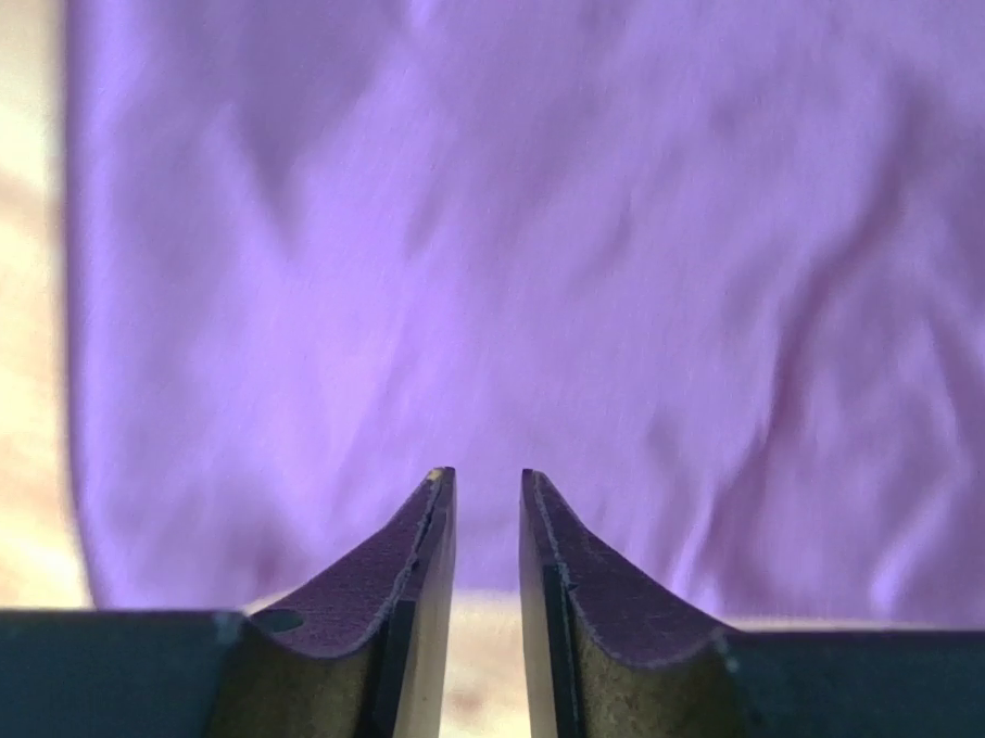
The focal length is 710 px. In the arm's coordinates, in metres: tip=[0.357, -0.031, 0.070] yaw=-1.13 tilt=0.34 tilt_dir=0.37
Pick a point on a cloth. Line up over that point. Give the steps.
Cloth: at (710, 256)
Spot straight below the gripper: (484, 352)
Gap right in the image ≈ 0.060 m
Gap up in the image ≈ 0.029 m
Image right, in the arm's axes = (cos(yaw), sin(yaw)) = (cos(-1.13), sin(-1.13)) = (0.427, -0.904)
Image up, in the arm's axes = (-sin(yaw), cos(yaw)) = (0.904, 0.427)
Move = gap right × image right + gap up × image up = 0.060 × (0.427, -0.904) + 0.029 × (0.904, 0.427) = (0.052, -0.042) m
Goal = tip + move = (0.357, -0.031) + (0.052, -0.042) = (0.409, -0.073) m
Distance to move = √(0.052² + (-0.042)²) = 0.067 m
Already lined up (within 0.02 m)? 0.067 ≥ 0.02, so no
